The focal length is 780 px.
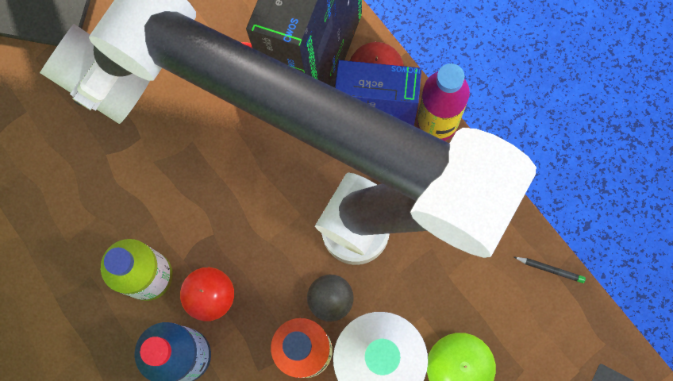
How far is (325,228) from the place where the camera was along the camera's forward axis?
85.5 centimetres

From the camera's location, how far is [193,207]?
1.007m

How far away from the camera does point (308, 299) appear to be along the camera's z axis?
3.070ft

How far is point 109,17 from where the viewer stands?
661 mm

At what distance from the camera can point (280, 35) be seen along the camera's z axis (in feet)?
2.465

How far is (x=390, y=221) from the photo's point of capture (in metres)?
0.693

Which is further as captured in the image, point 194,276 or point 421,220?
point 194,276

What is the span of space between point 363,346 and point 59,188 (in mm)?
528

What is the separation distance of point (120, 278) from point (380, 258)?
12.50 inches

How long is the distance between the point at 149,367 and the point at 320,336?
7.38 inches

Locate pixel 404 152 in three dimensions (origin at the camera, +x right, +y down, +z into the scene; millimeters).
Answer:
(49, -27, 563)

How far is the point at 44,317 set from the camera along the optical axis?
980mm

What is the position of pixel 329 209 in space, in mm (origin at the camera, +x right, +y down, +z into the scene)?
(-7, 22, 866)

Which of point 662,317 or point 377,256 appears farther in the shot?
point 662,317

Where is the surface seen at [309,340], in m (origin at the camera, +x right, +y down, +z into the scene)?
(-0.029, 0.157, 0.815)

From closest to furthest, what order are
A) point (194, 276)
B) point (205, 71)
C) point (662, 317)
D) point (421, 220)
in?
point (421, 220), point (205, 71), point (194, 276), point (662, 317)

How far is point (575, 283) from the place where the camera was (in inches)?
38.16

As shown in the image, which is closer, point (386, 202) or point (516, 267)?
point (386, 202)

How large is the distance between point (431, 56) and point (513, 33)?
19.9 centimetres

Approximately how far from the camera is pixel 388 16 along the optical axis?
5.978 feet

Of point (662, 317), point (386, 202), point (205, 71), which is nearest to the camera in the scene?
point (205, 71)

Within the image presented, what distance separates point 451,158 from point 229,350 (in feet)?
1.680

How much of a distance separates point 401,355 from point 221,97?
0.270 meters
